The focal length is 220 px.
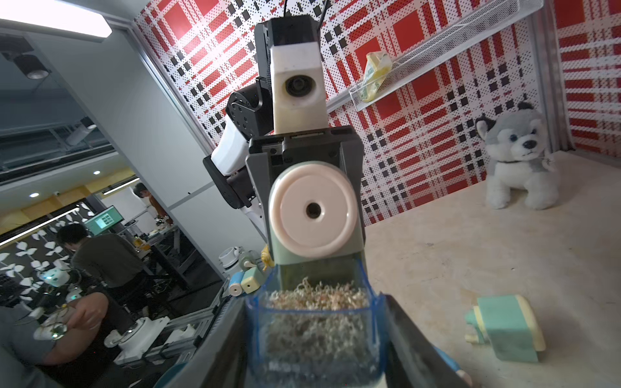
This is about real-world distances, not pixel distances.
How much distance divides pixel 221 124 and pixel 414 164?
69.3 centimetres

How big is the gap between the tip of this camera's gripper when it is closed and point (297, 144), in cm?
12.9

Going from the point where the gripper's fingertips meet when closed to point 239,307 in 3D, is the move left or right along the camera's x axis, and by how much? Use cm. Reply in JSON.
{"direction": "left", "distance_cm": 3.0}

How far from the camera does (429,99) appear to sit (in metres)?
0.675

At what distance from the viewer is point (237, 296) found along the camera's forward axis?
0.825 m

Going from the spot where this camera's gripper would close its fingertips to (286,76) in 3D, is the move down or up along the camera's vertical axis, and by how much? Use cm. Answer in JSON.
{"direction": "up", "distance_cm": 11.5}

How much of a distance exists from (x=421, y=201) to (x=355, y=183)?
74.3 centimetres

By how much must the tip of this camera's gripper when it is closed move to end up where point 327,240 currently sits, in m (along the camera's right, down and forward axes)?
(0.008, -0.025, 0.023)

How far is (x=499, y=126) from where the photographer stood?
499 mm

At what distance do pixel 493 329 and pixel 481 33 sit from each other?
0.633 m

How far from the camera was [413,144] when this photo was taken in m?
0.733

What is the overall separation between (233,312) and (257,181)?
0.103 m

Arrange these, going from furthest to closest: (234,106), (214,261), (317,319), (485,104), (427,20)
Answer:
(214,261) > (485,104) > (427,20) > (234,106) > (317,319)

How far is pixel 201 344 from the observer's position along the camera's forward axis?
7.0cm

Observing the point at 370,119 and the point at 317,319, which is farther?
the point at 370,119

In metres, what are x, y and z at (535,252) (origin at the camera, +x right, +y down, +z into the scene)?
(0.448, 0.116, 0.435)

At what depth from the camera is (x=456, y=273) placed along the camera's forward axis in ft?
1.594

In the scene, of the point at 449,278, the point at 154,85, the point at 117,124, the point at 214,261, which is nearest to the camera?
the point at 449,278

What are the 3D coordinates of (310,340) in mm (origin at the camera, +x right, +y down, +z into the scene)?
(-1, 49, 76)

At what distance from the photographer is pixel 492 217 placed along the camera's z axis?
21.81 inches

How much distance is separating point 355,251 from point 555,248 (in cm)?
54.2

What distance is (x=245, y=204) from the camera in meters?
0.485

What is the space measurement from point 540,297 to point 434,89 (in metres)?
0.543

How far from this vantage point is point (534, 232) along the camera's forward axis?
18.42 inches

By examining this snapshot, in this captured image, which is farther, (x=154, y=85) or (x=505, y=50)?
(x=154, y=85)

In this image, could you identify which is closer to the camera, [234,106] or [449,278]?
[234,106]

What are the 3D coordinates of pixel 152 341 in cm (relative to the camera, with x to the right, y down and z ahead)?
(-62.9, 55.0, 84.9)
